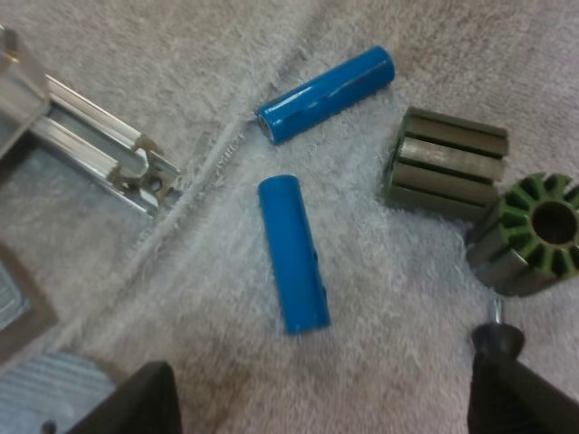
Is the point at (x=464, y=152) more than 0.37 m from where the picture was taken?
nope
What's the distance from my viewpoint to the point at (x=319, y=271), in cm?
It's 23.5 cm away.
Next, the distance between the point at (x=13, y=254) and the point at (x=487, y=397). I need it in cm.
approx 20.8 cm
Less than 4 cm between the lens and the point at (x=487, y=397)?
nope
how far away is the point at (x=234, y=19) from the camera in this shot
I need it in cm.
Close to 27.5 cm.
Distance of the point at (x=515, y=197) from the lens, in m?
It's roughly 0.208 m from the lens.
